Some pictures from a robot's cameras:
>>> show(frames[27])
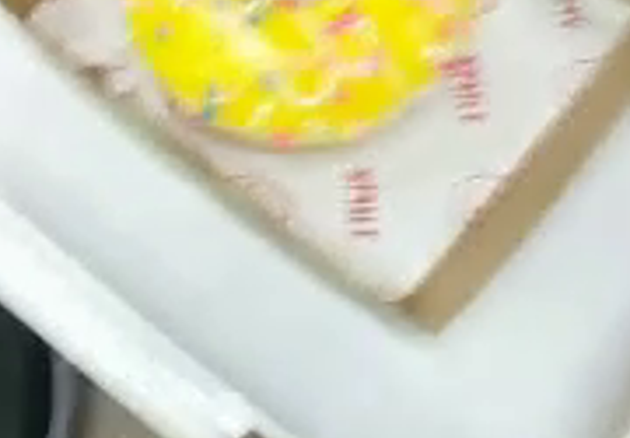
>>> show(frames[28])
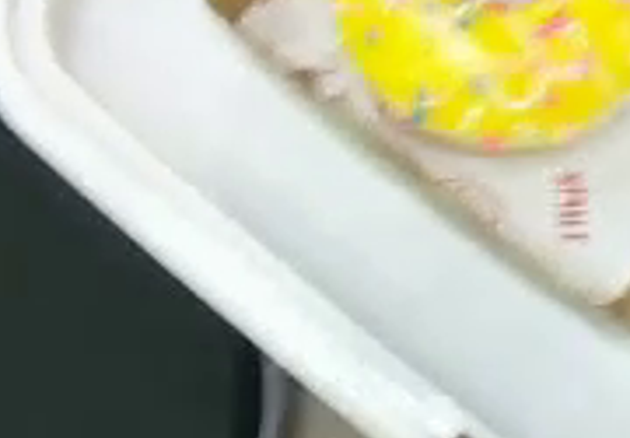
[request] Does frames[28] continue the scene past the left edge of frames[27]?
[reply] Yes
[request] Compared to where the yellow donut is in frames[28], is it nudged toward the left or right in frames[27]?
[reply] Left
